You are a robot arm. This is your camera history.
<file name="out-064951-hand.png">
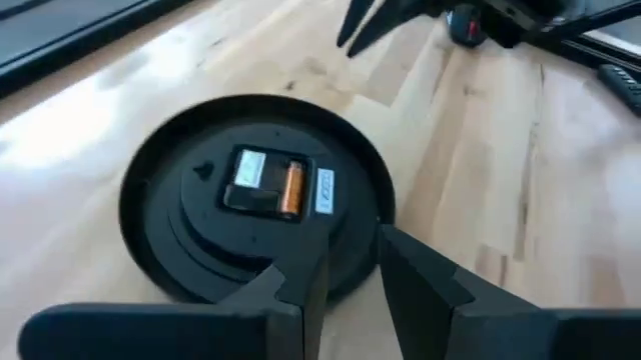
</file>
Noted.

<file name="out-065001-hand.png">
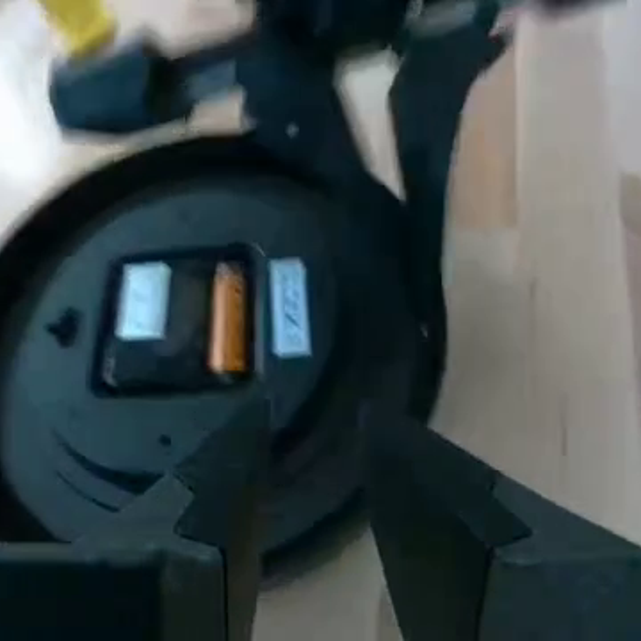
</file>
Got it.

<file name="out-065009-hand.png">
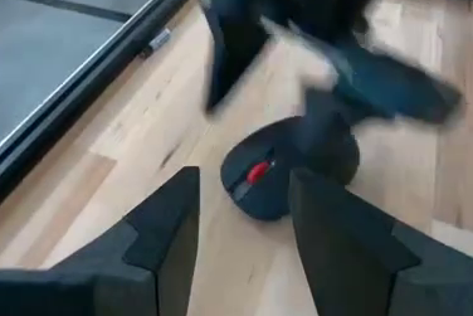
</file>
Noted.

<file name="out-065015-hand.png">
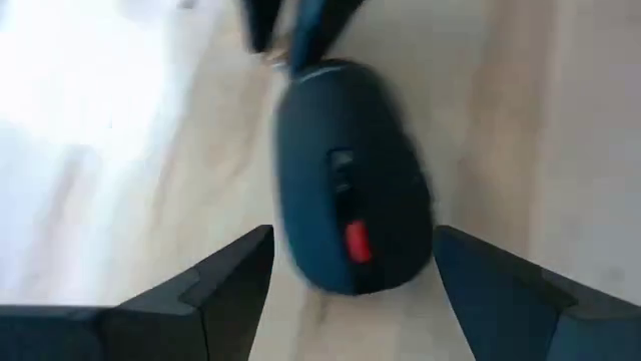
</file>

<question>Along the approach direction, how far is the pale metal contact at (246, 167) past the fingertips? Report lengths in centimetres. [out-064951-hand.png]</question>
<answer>14.8cm.</answer>
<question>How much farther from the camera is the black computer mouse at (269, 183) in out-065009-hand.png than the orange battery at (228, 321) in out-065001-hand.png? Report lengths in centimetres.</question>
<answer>4.4cm.</answer>
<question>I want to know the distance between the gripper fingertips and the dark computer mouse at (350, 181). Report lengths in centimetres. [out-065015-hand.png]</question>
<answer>2.2cm.</answer>
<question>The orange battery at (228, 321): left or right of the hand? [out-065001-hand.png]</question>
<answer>Left.</answer>
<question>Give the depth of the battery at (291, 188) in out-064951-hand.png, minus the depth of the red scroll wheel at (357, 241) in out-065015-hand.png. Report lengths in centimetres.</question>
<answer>12.9cm.</answer>
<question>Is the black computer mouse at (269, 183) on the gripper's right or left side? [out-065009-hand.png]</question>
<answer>Right.</answer>
